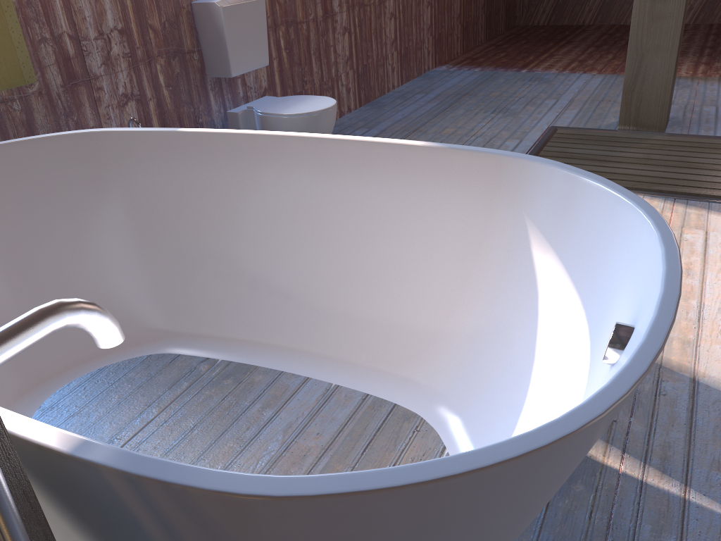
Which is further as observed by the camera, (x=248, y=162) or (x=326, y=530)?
(x=248, y=162)

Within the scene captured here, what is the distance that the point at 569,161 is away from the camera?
3282 mm

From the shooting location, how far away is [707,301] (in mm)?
2045

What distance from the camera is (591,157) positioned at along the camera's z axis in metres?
3.32

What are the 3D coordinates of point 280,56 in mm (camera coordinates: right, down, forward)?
(-475, -1273, 3708)

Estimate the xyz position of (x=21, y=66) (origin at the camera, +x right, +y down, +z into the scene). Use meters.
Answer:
(-1.22, -0.73, 2.24)

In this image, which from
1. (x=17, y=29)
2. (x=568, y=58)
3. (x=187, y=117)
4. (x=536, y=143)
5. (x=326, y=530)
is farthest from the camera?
(x=568, y=58)

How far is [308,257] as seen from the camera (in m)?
1.84

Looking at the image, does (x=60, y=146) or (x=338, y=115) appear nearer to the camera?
(x=60, y=146)

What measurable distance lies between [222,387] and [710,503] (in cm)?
126

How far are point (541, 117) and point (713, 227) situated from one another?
70.9 inches

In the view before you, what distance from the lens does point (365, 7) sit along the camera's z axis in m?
4.48

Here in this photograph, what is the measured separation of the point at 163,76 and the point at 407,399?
6.78 feet

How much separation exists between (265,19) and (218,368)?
2099 mm

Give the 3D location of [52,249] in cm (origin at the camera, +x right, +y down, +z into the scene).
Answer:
(-97, -7, 197)

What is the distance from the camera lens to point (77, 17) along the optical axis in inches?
98.7

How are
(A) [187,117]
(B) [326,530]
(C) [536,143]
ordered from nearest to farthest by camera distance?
1. (B) [326,530]
2. (A) [187,117]
3. (C) [536,143]

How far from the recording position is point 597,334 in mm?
1175

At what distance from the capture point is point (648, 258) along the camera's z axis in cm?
106

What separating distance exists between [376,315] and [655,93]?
2.66 m

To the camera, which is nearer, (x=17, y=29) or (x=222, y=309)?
(x=222, y=309)

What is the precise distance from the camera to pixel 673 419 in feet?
5.20

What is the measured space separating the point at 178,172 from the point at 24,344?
130 centimetres
